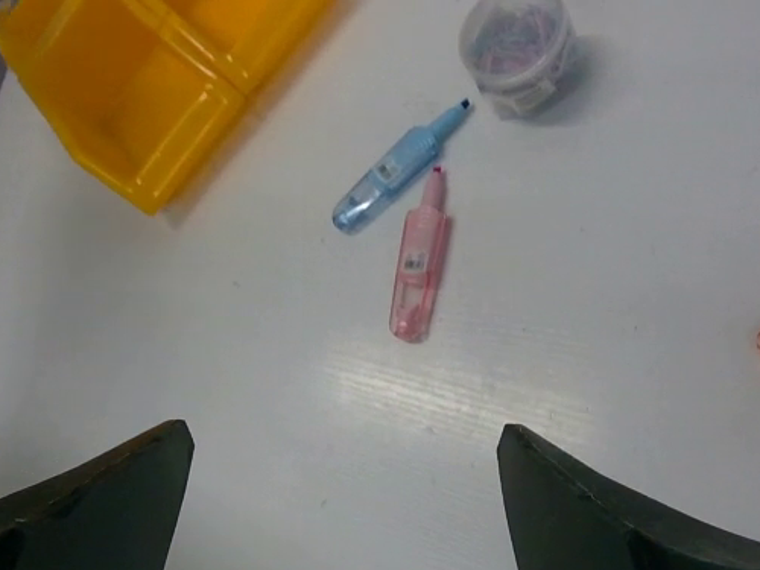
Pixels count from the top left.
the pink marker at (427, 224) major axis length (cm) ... 11.3
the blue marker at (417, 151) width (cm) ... 2.4
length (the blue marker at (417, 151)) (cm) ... 11.6
